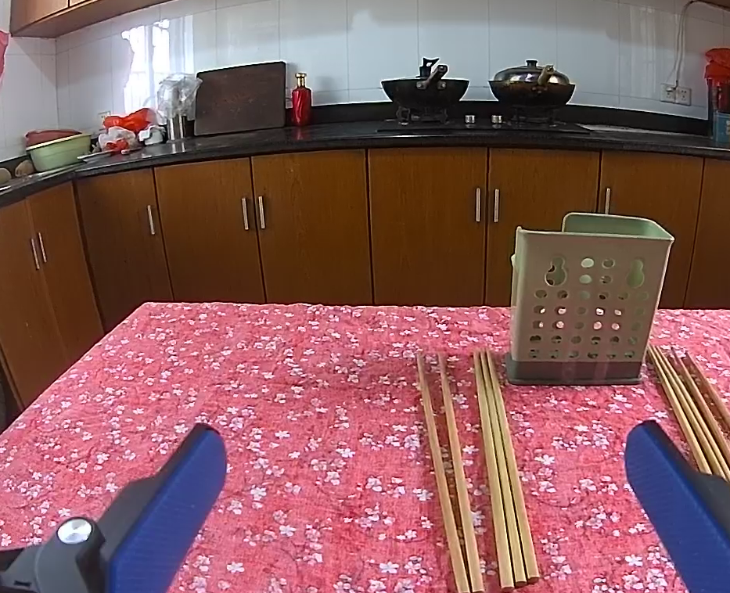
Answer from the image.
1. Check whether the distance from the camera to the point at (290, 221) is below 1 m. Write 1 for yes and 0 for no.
0
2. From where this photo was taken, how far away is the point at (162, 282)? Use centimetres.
169.0 cm
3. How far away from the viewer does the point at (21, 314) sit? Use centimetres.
130.7 cm
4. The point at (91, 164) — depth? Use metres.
1.623 m
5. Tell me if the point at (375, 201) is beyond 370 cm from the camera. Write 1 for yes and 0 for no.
0
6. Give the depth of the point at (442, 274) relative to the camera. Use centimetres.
158.0 cm
